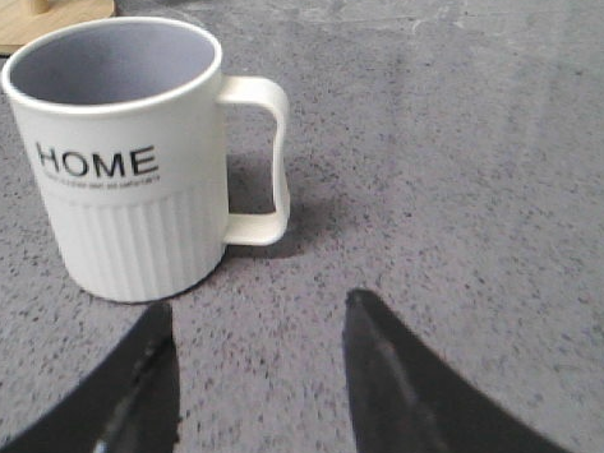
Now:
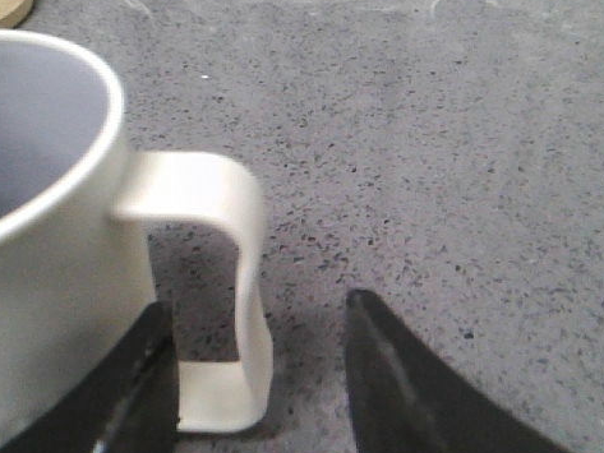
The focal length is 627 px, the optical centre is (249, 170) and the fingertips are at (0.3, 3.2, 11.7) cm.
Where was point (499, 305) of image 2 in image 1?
[430, 201]
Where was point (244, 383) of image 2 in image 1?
[273, 218]
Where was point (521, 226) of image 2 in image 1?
[452, 162]
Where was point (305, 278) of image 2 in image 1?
[311, 185]
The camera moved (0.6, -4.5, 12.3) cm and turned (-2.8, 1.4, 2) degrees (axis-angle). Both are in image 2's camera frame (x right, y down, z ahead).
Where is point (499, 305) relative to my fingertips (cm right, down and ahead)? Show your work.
Match in image 1: (430, 201)
Lens distortion: small
Corrected for the turn = (430, 201) rotated by (2.8, -1.4, -2) degrees = (414, 164)
Shift in y = 164 - 305 = -141 px
Pixels from centre = 164 - 170 = -6 px
Depth = (focal length · move down - pixels from centre · move ahead) / shift = (627 · (-4.5) - (-6) · 12.3) / (-141) = (-2821.5 - (-73.8)) / (-141) = -2747.7 / (-141) = 19.5 cm
Right of the camera = (x - centre x) · depth / focal length = (499 - 249) · 19.5 / 627 = 7.8 cm
Down from the camera = (y - centre y) · depth / focal length = (305 - 170) · 19.5 / 627 = 4.2 cm
From the fingertips = (right, down, depth) - fingertips = (7.8, 4.2, 19.5) - (0.3, 3.2, 11.7) = (7.5, 1.0, 7.8) cm
Between the fingers? no
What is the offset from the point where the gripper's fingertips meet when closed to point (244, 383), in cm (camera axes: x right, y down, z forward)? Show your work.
Match in image 1: (273, 218)
Lens distortion: small
Corrected for the turn = (273, 218) rotated by (2.8, -1.4, -2) degrees = (259, 187)
Shift in y = 187 - 383 = -196 px
Pixels from centre = 187 - 170 = 17 px
Depth = (focal length · move down - pixels from centre · move ahead) / shift = (627 · (-4.5) - 17 · 12.3) / (-196) = (-2821.5 - 209.1) / (-196) = -3030.6 / (-196) = 15.5 cm
Right of the camera = (x - centre x) · depth / focal length = (244 - 249) · 15.5 / 627 = -0.1 cm
Down from the camera = (y - centre y) · depth / focal length = (383 - 170) · 15.5 / 627 = 5.3 cm
From the fingertips = (right, down, depth) - fingertips = (-0.1, 5.3, 15.5) - (0.3, 3.2, 11.7) = (-0.4, 2.1, 3.8) cm
Between the fingers? no
